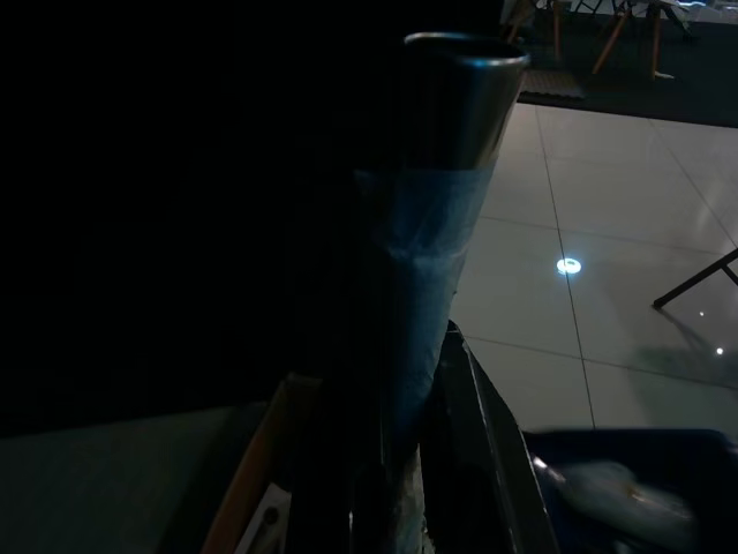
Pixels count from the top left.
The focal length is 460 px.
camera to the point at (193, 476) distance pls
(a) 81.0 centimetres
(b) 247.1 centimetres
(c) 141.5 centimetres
(a) 81.0 centimetres
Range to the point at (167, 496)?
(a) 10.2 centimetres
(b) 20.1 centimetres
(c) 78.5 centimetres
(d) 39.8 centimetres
(c) 78.5 centimetres
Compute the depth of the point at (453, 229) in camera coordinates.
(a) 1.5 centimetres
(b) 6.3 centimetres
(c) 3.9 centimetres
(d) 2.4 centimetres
(b) 6.3 centimetres
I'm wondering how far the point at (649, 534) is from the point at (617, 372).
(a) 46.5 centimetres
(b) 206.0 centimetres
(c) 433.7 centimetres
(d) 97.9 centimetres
(a) 46.5 centimetres
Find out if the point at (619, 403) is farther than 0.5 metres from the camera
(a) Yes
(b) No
(a) Yes
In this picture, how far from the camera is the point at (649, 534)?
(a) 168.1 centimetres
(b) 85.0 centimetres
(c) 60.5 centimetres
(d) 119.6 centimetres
(c) 60.5 centimetres
